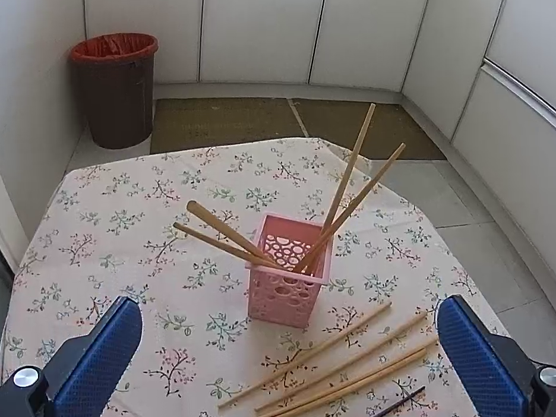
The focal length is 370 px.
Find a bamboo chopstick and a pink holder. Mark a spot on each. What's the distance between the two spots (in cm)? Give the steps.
Bamboo chopstick: at (309, 354), depth ≈ 36.7 cm
Pink holder: at (280, 297), depth ≈ 36.2 cm
Offset across the image ≈ 7.3 cm
Depth offset = 36.7 − 36.2 = 0.5 cm
Distance = √(offset across the image² + depth offset²) = √(7.3² + 0.5²) = 7.3 cm
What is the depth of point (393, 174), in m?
1.119
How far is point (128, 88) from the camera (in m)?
0.905
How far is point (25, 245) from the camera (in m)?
0.439
